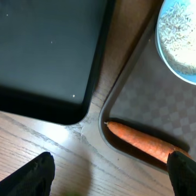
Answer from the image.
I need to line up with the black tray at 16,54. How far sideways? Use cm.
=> left by 11.7
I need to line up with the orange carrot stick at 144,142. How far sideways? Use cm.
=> right by 4.6
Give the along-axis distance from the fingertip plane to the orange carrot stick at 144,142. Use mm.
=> 115
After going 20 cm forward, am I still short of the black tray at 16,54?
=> no
